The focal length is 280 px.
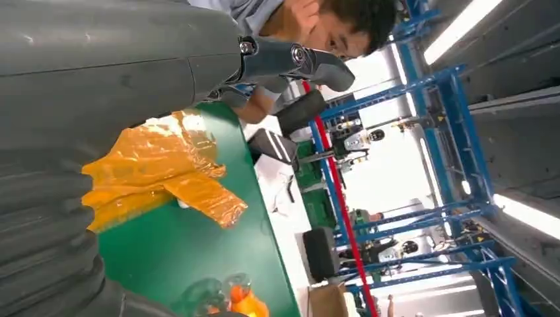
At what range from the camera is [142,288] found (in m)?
0.348

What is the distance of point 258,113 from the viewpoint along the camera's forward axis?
2.920 ft

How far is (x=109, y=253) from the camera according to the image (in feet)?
1.048
